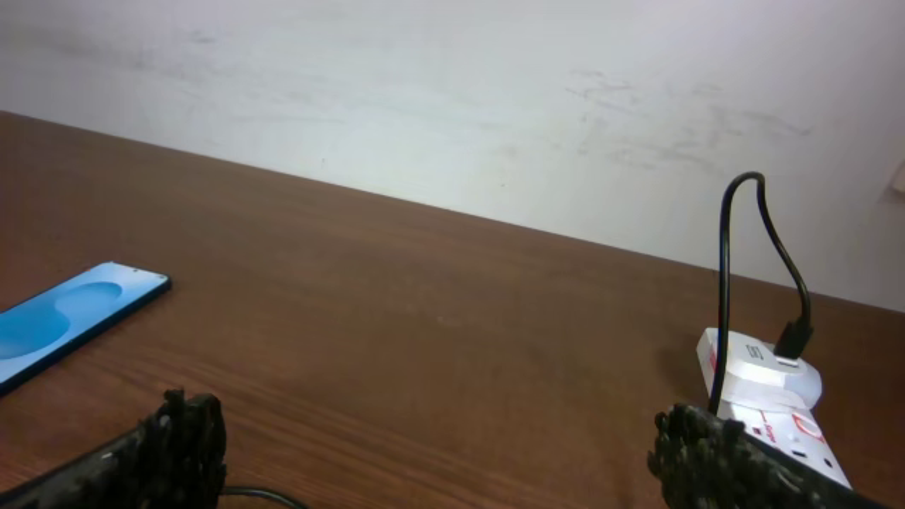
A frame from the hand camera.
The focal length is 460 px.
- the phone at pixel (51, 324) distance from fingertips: 388 mm
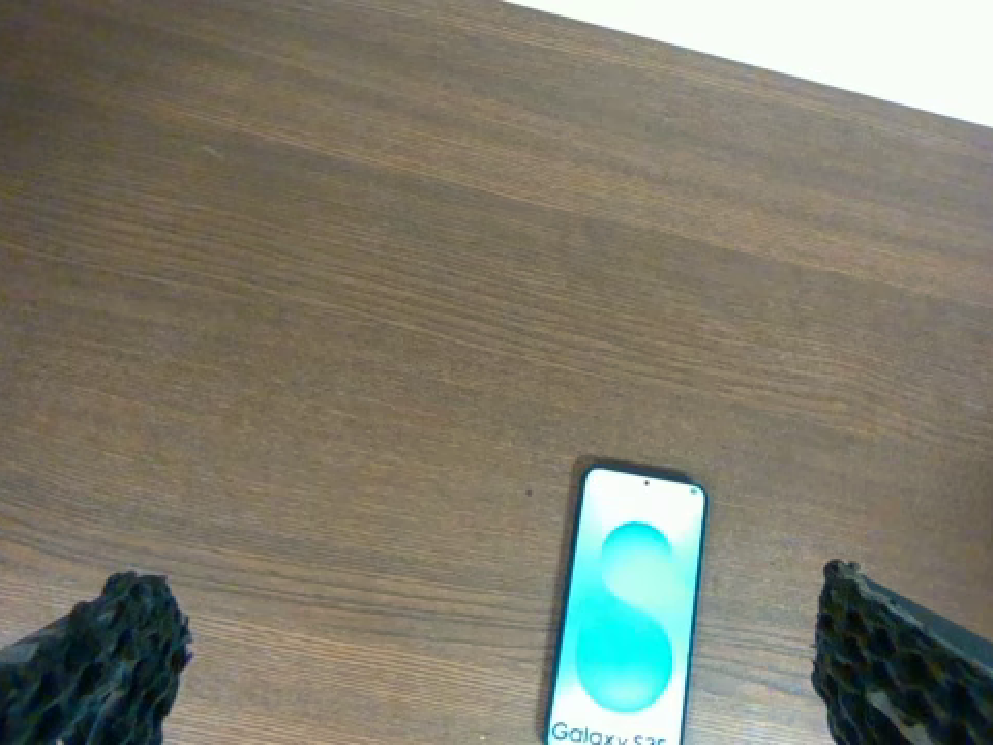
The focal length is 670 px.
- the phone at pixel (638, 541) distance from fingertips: 308 mm
